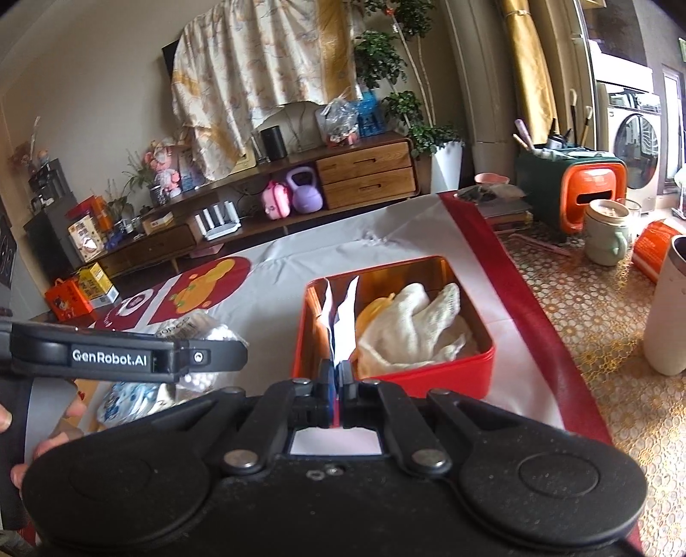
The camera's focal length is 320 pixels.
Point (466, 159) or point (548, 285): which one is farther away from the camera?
point (466, 159)

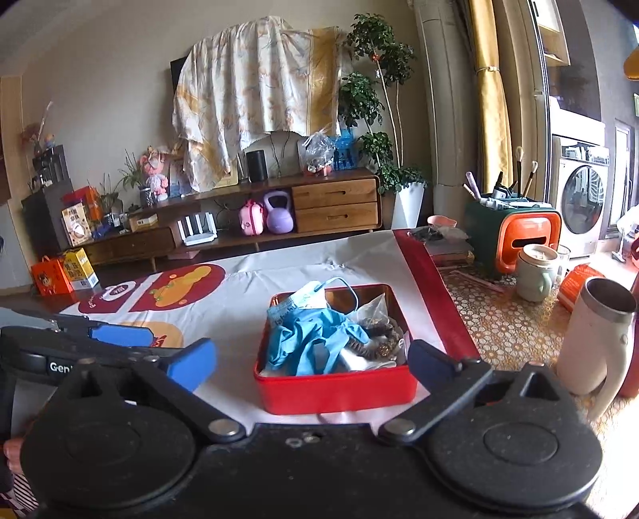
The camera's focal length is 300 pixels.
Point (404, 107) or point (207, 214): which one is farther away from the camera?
point (207, 214)

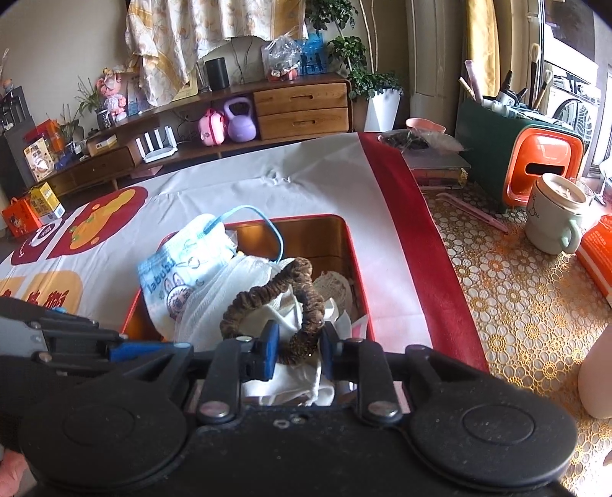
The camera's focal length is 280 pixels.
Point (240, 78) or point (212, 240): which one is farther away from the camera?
point (240, 78)

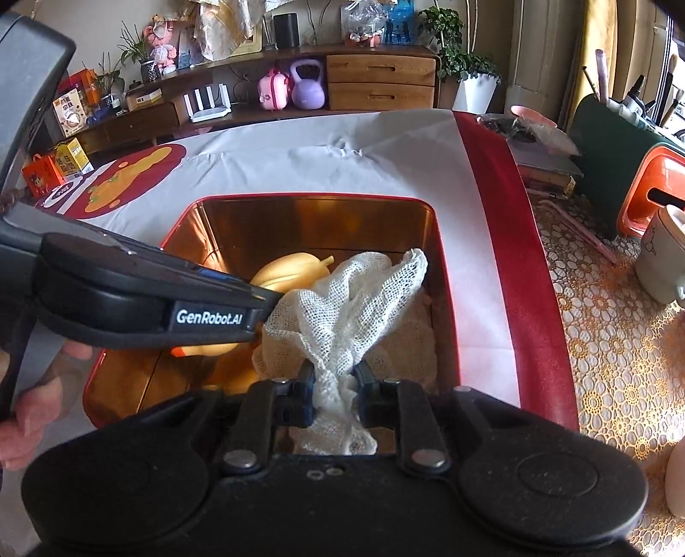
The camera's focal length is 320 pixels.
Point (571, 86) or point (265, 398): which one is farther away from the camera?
point (571, 86)

